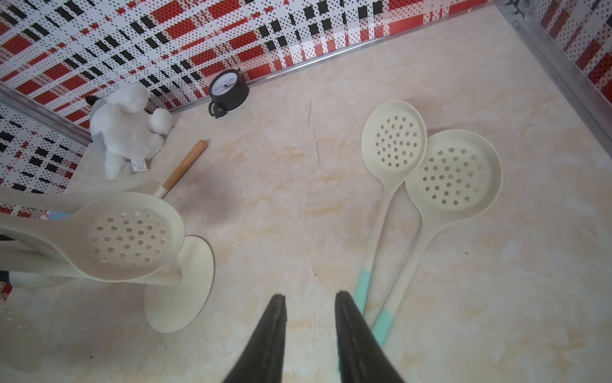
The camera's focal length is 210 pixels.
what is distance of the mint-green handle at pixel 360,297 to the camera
26.6 cm
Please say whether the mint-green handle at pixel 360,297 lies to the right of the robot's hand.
Yes
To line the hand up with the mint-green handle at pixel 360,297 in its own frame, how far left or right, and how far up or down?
Right by 6.3 cm and down by 14.3 cm
